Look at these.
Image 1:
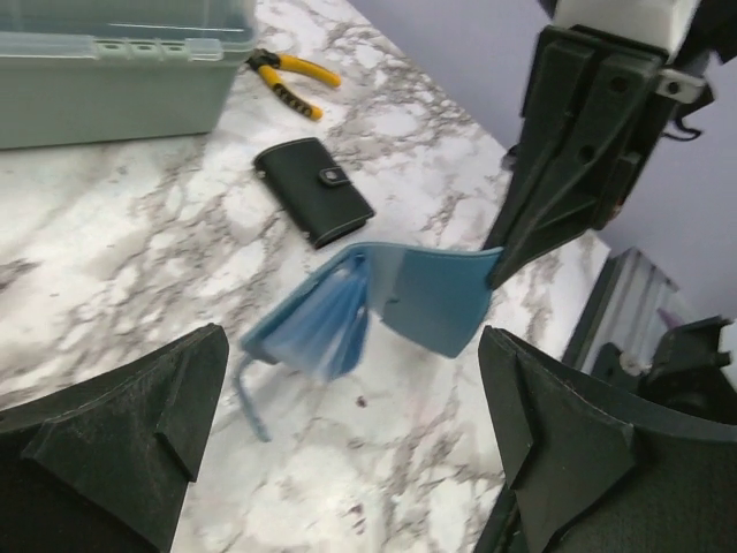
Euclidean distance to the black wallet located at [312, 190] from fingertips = 29.5 centimeters.
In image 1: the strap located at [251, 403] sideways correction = Left: 8.2 centimeters.
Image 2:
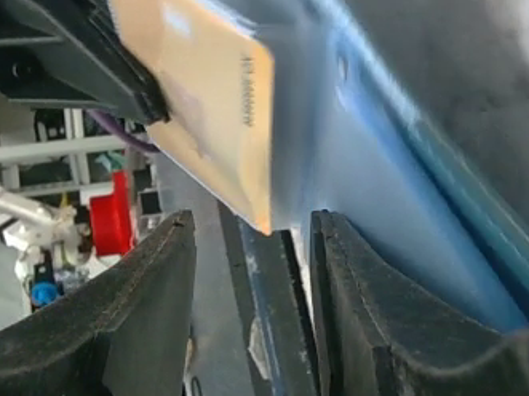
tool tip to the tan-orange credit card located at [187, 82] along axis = 3.1 centimeters.
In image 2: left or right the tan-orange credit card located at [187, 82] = Left.
